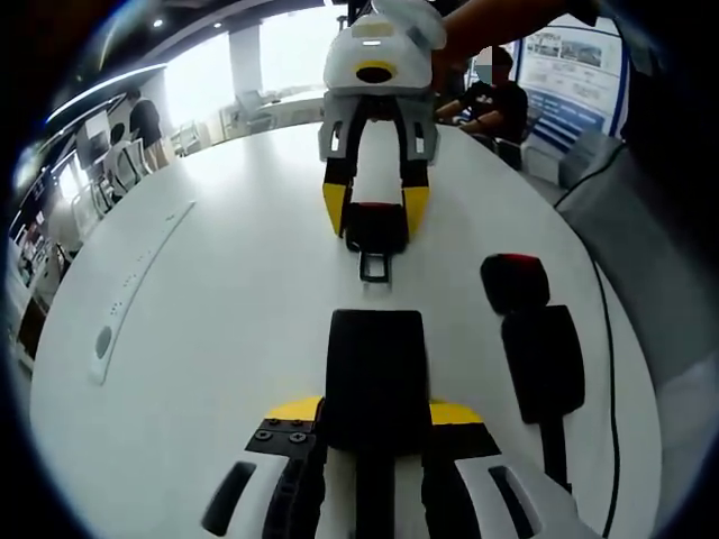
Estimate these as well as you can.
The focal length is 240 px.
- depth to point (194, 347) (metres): 0.147
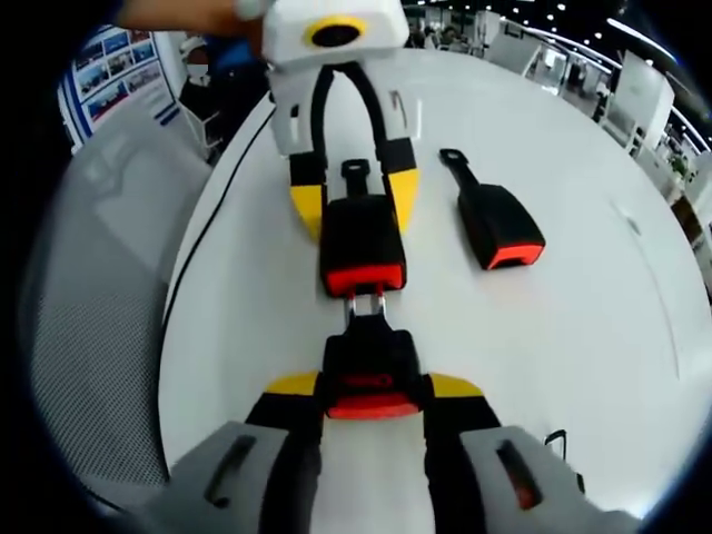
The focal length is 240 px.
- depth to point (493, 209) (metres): 0.152
